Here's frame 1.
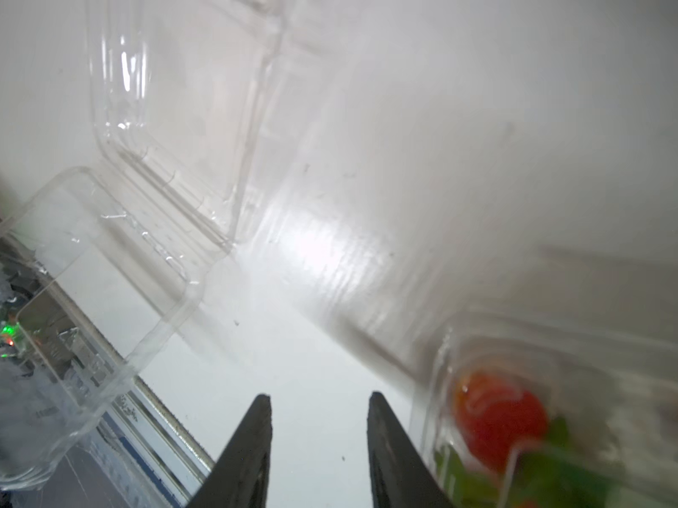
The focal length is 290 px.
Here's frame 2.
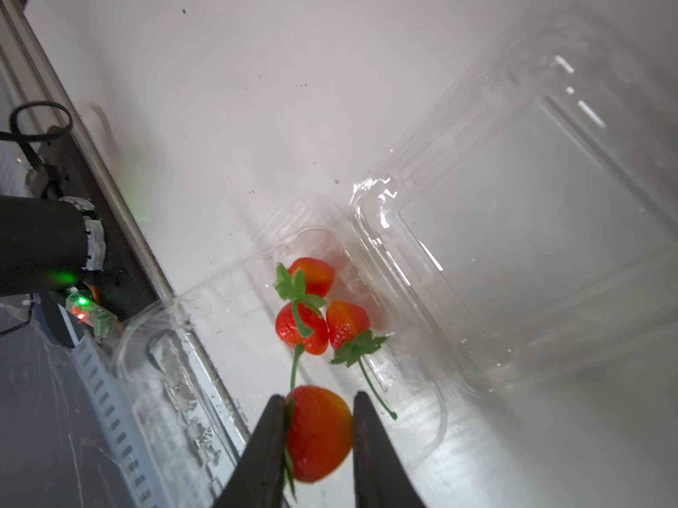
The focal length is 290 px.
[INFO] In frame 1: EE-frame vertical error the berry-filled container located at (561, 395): 0.4 inches up
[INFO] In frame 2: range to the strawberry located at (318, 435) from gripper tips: 0.6 inches
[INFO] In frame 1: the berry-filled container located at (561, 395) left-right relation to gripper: Right
